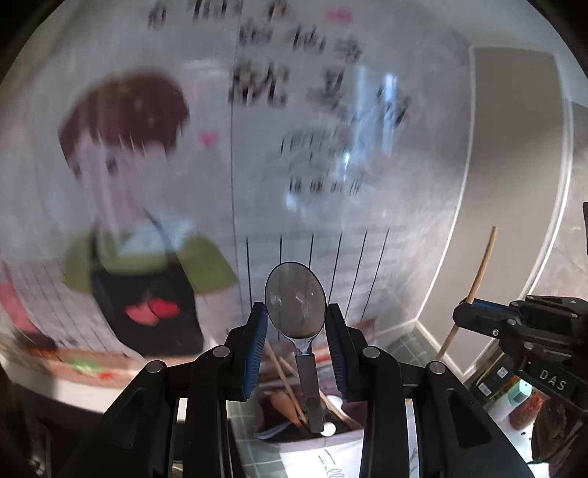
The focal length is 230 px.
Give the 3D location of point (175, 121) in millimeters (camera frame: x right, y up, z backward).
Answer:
(-116, 124, -172)

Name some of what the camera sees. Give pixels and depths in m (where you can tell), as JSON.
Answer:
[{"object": "single chopstick", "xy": [478, 279]}, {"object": "metal spoon", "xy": [296, 300], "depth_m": 0.125}, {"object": "utensil holder", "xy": [316, 447]}]

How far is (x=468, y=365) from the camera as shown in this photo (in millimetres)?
317

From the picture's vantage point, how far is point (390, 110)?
228 mm

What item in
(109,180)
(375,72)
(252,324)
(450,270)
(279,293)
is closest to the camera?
(252,324)

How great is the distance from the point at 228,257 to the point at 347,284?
188mm

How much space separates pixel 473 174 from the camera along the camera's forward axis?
0.984ft

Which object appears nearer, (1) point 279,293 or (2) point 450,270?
(1) point 279,293

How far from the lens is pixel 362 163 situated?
253 millimetres

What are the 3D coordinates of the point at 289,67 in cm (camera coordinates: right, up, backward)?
(-0.5, 18.6, -17.7)

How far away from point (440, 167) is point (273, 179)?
0.883 ft

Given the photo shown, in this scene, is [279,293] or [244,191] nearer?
[279,293]

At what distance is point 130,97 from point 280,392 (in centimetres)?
41.2

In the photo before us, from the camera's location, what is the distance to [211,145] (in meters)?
0.197

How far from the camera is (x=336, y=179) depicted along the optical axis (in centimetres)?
25.5

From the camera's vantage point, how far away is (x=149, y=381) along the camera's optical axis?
0.187 feet

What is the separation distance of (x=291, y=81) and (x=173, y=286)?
274 mm

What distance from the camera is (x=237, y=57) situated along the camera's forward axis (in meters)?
0.158
